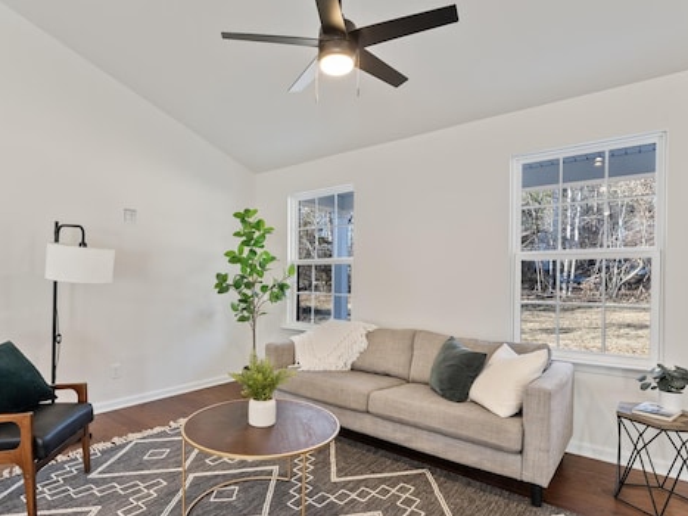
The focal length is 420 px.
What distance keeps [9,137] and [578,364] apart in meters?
4.63

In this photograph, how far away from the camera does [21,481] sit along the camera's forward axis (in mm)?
2316

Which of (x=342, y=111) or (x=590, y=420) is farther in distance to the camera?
(x=342, y=111)

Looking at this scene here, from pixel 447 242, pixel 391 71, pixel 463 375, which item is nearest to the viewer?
pixel 391 71

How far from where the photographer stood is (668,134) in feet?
9.58

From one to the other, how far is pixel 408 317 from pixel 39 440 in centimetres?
290

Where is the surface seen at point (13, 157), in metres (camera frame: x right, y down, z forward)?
(-2.65, -0.81, 3.19)

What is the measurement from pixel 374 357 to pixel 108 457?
7.03ft

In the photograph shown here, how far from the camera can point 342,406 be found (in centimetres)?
310

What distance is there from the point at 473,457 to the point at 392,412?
55 centimetres

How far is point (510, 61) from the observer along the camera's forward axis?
2.95 metres

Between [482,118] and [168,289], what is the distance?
131 inches

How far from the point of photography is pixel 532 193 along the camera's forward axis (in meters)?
3.46

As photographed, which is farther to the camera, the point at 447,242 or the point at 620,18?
the point at 447,242

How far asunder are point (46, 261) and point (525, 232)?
12.3 ft

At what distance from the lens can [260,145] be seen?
15.0ft

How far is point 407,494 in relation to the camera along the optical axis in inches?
94.5

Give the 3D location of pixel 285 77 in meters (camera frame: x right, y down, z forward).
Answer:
(-0.50, -1.46, 3.49)

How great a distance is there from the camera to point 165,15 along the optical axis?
3.06 meters

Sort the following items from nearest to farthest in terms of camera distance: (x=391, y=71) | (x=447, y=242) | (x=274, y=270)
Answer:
(x=391, y=71), (x=447, y=242), (x=274, y=270)

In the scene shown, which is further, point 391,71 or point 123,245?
point 123,245

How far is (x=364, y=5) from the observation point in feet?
8.83

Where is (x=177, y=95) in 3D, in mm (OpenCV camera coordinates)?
(-1589, -1536, 3948)
